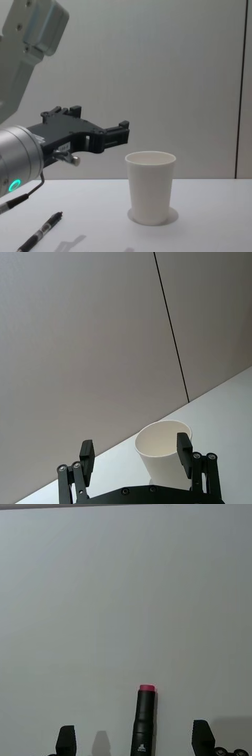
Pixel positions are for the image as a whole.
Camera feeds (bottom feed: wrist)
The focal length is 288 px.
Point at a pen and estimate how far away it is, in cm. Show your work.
Location: (141, 738)
Endpoints: (132, 737), (153, 739)
Span in pixels = sqrt((153 - 132)^2 + (739 - 737)^2) = 21 px
Real span ≈ 1.5 cm
Distance = focal length * real span / span in pixels = 288 * 1.5 / 21 = 20.6 cm
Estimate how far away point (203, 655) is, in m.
0.247
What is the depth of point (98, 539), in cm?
30.8
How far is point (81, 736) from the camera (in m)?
0.230
